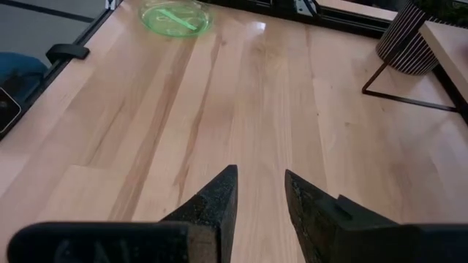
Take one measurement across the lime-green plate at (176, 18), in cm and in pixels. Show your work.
Real size ~ 14.8 cm
Edges: (140, 18), (211, 18)
Apparent size = 211 - 140 = 71 px
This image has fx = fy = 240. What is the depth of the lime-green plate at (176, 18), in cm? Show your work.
Depth = focal length * real size / apparent size = 240 * 14.8 / 71 = 50.0 cm
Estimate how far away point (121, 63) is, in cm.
39.8
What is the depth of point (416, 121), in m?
0.425
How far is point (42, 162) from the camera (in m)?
0.280
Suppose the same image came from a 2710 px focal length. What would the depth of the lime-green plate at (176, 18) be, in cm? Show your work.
Depth = focal length * real size / apparent size = 2710 * 14.8 / 71 = 564.9 cm
